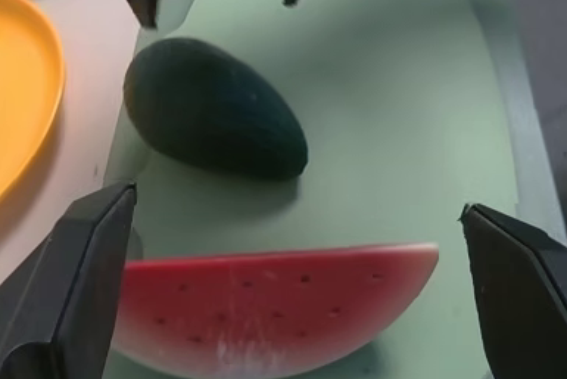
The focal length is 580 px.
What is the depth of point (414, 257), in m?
0.17
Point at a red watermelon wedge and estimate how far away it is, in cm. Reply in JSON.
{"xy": [242, 316], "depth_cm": 17.9}
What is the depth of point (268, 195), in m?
0.25
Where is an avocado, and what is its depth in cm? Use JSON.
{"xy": [199, 105], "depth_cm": 22.5}
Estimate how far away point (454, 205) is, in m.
0.23
